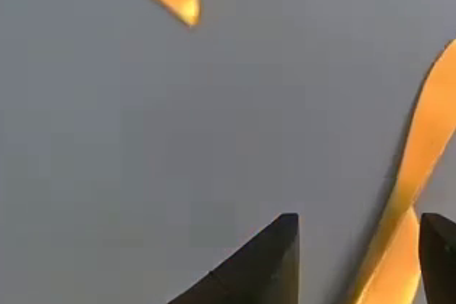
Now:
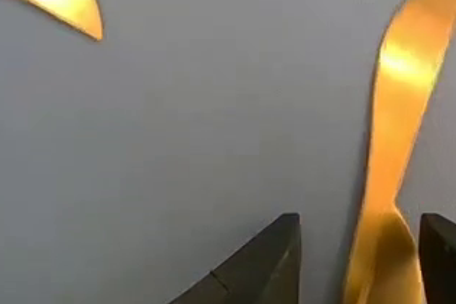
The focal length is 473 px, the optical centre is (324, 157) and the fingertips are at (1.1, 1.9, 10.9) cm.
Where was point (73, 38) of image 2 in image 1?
[172, 23]
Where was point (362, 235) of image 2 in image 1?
[379, 237]
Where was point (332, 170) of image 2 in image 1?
[362, 176]
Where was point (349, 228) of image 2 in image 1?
[368, 230]
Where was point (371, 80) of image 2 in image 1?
[413, 103]
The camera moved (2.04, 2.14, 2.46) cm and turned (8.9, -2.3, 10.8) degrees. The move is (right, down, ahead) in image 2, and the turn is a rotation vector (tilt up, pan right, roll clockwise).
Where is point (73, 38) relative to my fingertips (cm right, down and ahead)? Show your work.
Match in image 1: (172, 23)
Lens distortion: small
Without the rotation = (172, 23) rotated by (-8.9, 2.3, -10.8) degrees = (182, 128)
Disparity in x = 182 − 73 = 109 px
Pixels from centre = 182 − 324 = -142 px
Depth = (focal length × move right − pixels from centre × move ahead) / disparity = (473 × 2.04 − (-142) × 2.46) / 109 = (964.92 − (-349.32)) / 109 = 1314.24 / 109 = 12.1 cm
Right of the camera ≈ -6.6 cm
Down from the camera ≈ -3.1 cm
From the fingertips = (right, down, depth) − fingertips = (-6.6, -3.1, 12.1) − (1.1, 1.9, 10.9) = (-7.7, -5.0, 1.2) cm
If I closed now, would that point be between the fingertips? no
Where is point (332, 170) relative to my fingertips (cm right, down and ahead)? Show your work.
Match in image 1: (362, 176)
Lens distortion: small
Without the rotation = (362, 176) rotated by (-8.9, 2.3, -10.8) degrees = (392, 241)
Disparity in y = 241 − 170 = 71 px
Pixels from centre = 241 − 157 = 84 px
Depth = (focal length × move down − pixels from centre × move ahead) / disparity = (473 × 2.14 − 84 × 2.46) / 71 = (1012.22 − 206.64) / 71 = 805.58 / 71 = 11.3 cm
Right of the camera = (x − centre x) × depth / focal length = (332 − 324) × 11.3 / 473 = 0.2 cm
Down from the camera = (y − centre y) × depth / focal length = (170 − 157) × 11.3 / 473 = 0.3 cm
From the fingertips = (right, down, depth) − fingertips = (0.2, 0.3, 11.3) − (1.1, 1.9, 10.9) = (-0.9, -1.6, 0.4) cm
If I closed now, would that point be between the fingertips? maybe
